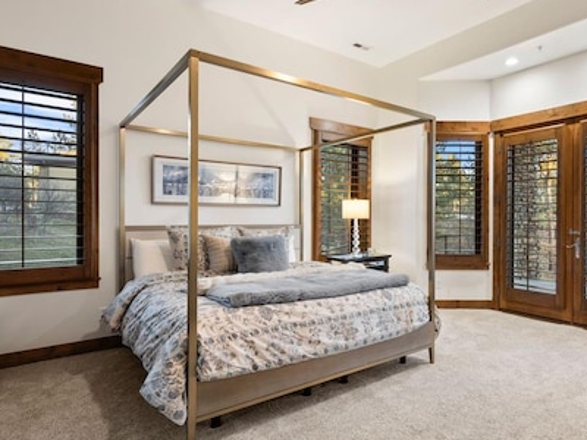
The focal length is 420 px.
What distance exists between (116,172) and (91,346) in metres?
1.55

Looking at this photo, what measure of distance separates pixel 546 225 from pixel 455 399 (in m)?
2.85

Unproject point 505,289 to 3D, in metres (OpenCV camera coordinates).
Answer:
(2.64, 0.87, 4.83)

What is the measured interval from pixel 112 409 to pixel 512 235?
441 centimetres

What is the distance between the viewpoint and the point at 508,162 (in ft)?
15.9

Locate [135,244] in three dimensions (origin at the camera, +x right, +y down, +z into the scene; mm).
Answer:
(-1356, 218, 3904)

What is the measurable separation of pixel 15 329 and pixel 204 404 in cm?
218

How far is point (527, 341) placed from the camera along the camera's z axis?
368cm

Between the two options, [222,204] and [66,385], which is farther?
[222,204]

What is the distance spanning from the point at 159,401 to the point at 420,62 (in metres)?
4.76

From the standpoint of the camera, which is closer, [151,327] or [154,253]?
[151,327]

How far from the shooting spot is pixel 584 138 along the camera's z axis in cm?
406

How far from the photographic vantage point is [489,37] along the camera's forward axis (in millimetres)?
4300

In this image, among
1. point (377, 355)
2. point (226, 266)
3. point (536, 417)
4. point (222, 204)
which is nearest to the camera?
point (536, 417)

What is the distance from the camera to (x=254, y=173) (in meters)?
4.77

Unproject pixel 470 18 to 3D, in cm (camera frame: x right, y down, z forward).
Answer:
(193, -219, 431)

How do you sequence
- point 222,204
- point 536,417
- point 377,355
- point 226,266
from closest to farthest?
1. point 536,417
2. point 377,355
3. point 226,266
4. point 222,204

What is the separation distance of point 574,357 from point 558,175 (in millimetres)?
2076

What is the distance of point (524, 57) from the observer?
4.32 meters

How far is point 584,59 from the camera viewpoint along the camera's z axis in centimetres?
409

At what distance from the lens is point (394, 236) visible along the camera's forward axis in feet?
17.9

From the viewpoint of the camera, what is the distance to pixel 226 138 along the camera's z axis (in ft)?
14.9

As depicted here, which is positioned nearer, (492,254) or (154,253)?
(154,253)
